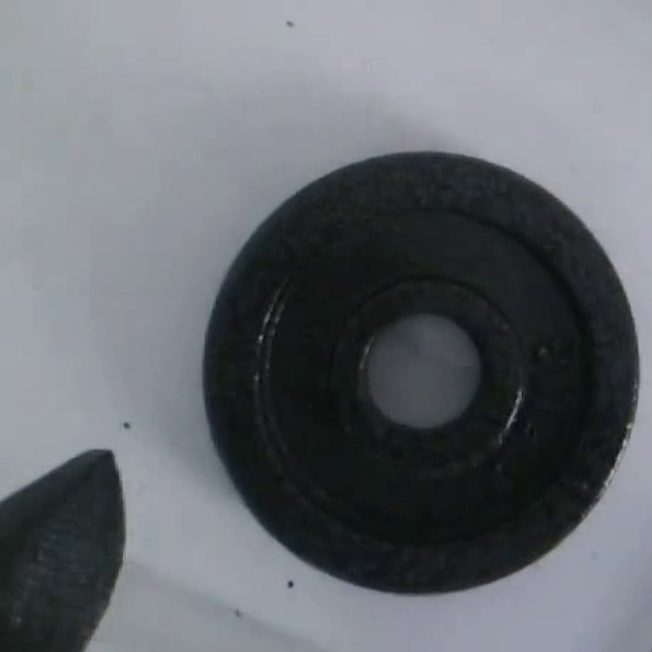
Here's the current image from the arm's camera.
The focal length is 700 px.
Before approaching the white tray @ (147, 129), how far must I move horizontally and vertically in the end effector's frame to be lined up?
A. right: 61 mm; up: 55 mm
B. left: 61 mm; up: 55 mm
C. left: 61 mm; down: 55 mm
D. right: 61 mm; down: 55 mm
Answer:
B
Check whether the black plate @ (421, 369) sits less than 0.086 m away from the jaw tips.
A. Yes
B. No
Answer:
A
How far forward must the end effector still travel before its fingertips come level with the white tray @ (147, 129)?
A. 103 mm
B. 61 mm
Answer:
B
